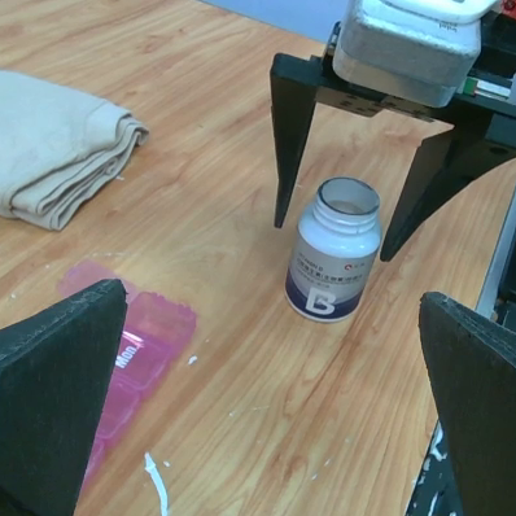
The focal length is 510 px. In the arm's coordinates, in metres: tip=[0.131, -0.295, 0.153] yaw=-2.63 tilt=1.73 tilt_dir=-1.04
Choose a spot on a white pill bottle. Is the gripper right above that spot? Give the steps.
White pill bottle: pixel (339, 227)
Going straight down, the gripper lands at: (237, 497)
Error right in the picture ≈ 0.042 m
Error up in the picture ≈ 0.113 m
Picture right, in the arm's axes = (cos(yaw), sin(yaw)) = (cos(-2.63), sin(-2.63)) = (-0.872, -0.490)
Picture up, in the arm's axes = (-sin(yaw), cos(yaw)) = (0.490, -0.872)
Move = error right × picture right + error up × picture up = 0.042 × (-0.872, -0.490) + 0.113 × (0.490, -0.872) = (0.019, -0.119) m
New position = tip + move = (0.131, -0.295) + (0.019, -0.119) = (0.150, -0.414) m
Length of the move = √(0.019² + (-0.119)²) = 0.121 m
Lined up (within 0.02 m)? 0.121 ≥ 0.02, so no
